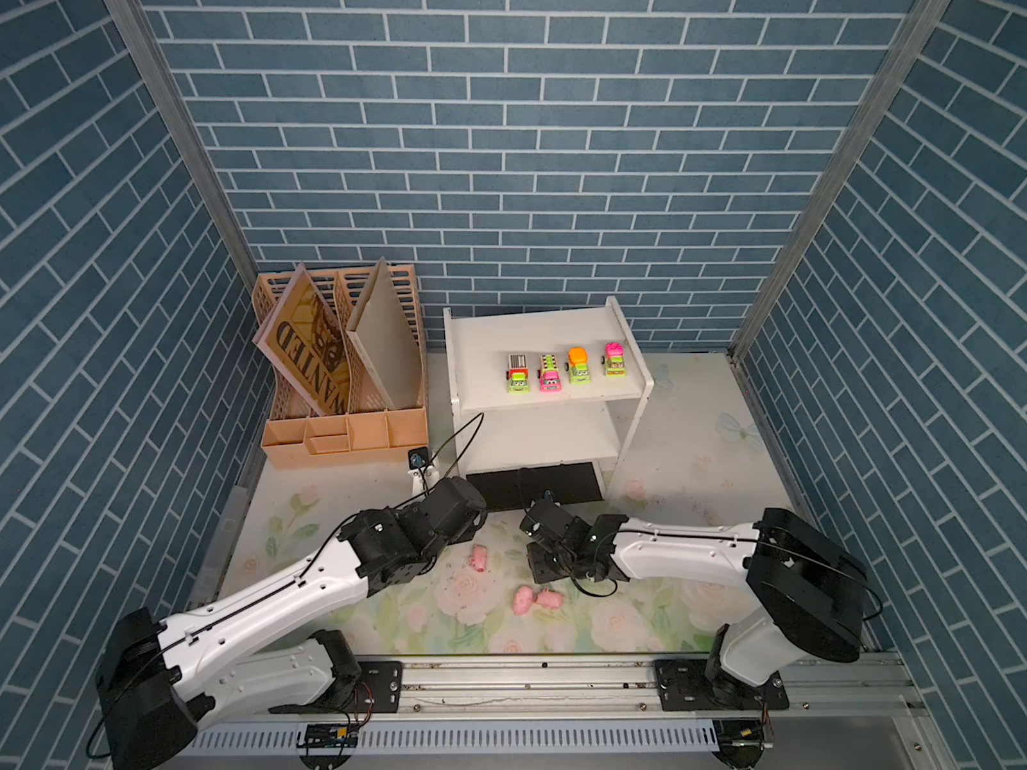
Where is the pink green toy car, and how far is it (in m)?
(613, 358), 0.704 m
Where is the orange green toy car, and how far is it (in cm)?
(576, 366), 69.7 cm
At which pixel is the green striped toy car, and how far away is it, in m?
(551, 381), 0.684 m
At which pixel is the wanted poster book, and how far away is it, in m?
(303, 333), 0.945 m
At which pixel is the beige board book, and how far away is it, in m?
(380, 327), 0.978 m
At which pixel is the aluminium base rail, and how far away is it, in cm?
(383, 689), 74.6 cm
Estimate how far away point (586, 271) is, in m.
1.078
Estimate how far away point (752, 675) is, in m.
0.615
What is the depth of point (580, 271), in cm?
107.7
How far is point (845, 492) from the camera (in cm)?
89.7
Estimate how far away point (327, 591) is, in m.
0.475
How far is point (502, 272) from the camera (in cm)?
108.9
